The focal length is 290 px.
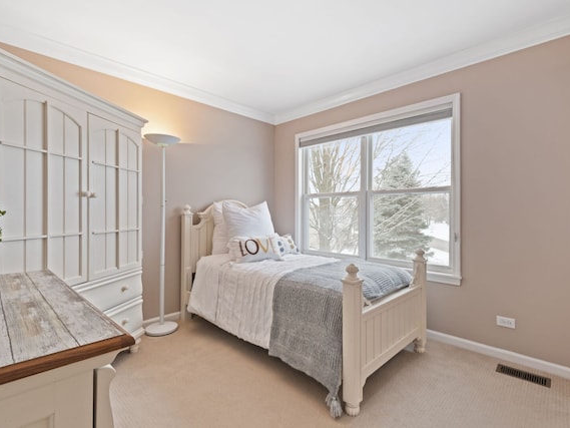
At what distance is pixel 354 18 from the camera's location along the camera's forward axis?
205cm

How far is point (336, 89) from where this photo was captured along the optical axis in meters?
3.20

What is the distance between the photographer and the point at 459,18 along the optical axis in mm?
2021

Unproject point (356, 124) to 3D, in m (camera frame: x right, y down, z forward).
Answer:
(0.78, -0.97, 3.18)

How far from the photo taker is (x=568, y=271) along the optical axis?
1975 millimetres

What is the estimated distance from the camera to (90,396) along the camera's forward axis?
0.64 meters

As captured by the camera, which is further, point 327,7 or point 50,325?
point 327,7

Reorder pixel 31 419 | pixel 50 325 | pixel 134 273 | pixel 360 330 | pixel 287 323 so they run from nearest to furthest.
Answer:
pixel 31 419, pixel 50 325, pixel 360 330, pixel 287 323, pixel 134 273

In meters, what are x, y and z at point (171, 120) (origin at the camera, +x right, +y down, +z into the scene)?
(-1.18, -0.98, 3.12)

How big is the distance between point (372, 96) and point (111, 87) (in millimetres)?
2515

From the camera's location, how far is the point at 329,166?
11.9 ft

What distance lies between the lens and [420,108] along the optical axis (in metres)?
2.68

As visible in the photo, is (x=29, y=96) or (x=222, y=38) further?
(x=222, y=38)

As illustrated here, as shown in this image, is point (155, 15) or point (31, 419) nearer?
point (31, 419)

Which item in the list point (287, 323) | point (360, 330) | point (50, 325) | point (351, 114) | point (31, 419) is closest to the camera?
point (31, 419)

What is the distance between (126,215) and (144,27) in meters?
1.40

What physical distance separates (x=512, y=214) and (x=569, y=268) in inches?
19.3

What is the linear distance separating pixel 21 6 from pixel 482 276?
384cm

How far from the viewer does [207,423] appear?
1.62 m

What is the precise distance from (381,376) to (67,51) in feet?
11.5

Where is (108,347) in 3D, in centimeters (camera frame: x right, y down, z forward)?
(-39, 29, 66)

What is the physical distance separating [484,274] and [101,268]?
2.93 meters

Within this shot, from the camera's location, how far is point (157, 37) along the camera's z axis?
2294 mm
